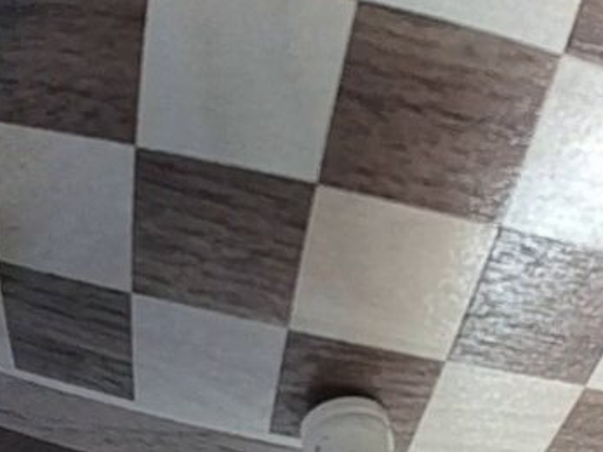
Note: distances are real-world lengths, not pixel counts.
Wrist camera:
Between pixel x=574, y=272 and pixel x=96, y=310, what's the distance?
9.1 centimeters
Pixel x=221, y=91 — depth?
8.8 centimeters
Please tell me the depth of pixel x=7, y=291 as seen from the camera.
11.3 centimeters
